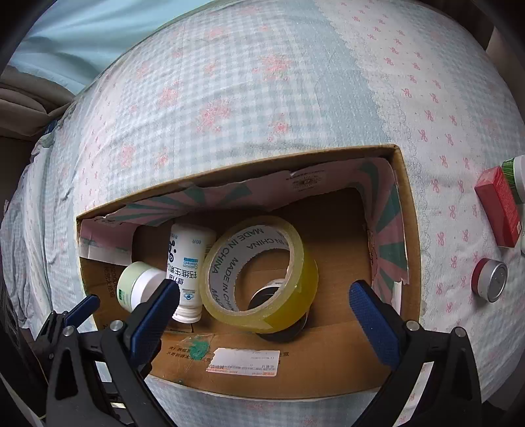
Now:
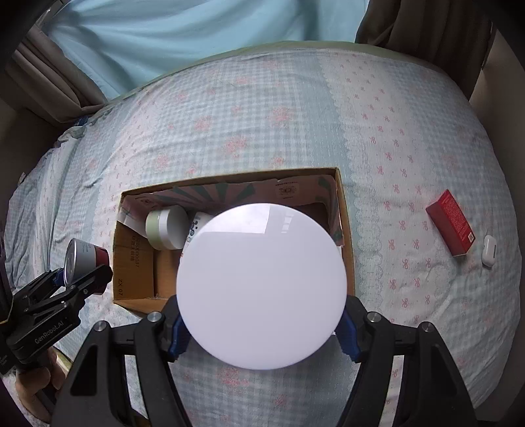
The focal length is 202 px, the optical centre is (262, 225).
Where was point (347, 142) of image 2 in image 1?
[375, 95]
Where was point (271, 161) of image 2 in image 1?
[269, 129]
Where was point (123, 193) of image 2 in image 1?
[79, 216]
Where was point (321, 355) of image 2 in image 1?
hidden
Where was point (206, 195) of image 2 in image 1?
[178, 204]
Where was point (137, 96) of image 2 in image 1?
[98, 83]
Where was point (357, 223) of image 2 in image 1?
hidden
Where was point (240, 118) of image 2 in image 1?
[216, 77]
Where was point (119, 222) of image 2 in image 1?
[82, 257]
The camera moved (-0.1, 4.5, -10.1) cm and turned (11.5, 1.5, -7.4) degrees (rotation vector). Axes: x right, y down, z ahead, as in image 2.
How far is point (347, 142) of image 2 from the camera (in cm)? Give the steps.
Match in image 1: (375, 95)
Lens distortion: too large to triangulate
Depth by eye ≈ 30.4 cm
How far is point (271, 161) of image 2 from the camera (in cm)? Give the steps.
Match in image 1: (269, 129)
Lens distortion: too large to triangulate
Depth by eye ≈ 32.2 cm
